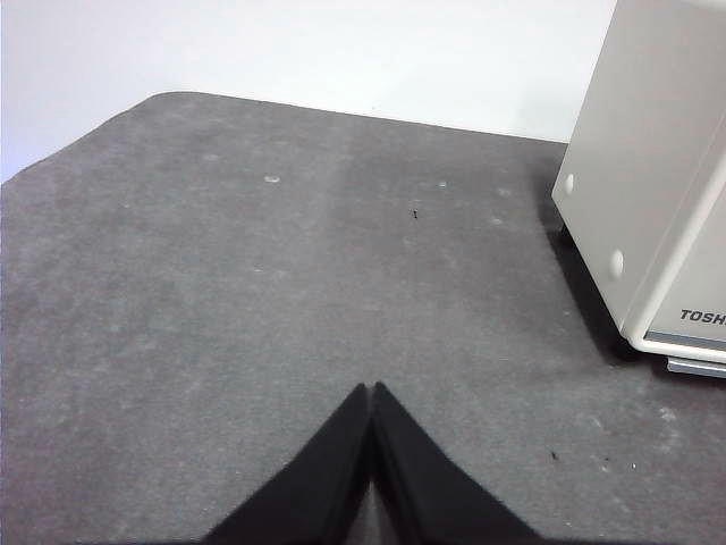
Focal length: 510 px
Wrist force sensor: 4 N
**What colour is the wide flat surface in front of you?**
The flat surface is dark grey.

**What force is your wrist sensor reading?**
4 N

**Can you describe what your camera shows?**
I see a mostly empty dark surface against a pale background, with part of a light-coloured boxy object at the right and a dark pointed shape at the bottom edge.

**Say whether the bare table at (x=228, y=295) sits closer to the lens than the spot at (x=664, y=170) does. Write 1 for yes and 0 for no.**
0

